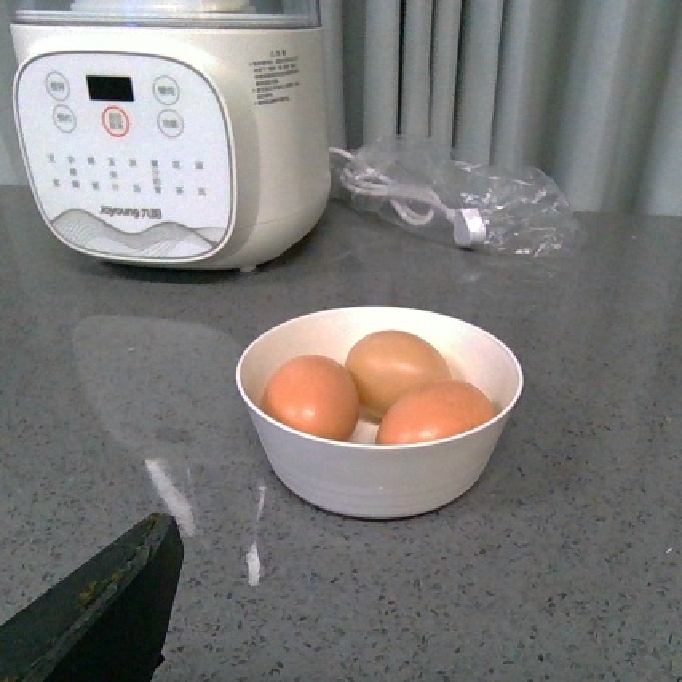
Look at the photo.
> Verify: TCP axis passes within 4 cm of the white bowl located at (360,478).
no
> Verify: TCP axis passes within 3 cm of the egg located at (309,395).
no
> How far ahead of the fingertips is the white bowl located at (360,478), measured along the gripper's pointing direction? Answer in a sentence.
The forward distance from the fingertips along the gripper's pointing direction to the white bowl located at (360,478) is 11.1 cm.
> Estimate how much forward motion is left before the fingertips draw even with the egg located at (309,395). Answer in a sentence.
Looking down the gripper's axis, the fingertips are behind the egg located at (309,395) by 15.3 cm.
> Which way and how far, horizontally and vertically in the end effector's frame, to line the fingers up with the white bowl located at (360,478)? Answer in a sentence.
Move the gripper 1.5 cm to the left and 7.5 cm down.
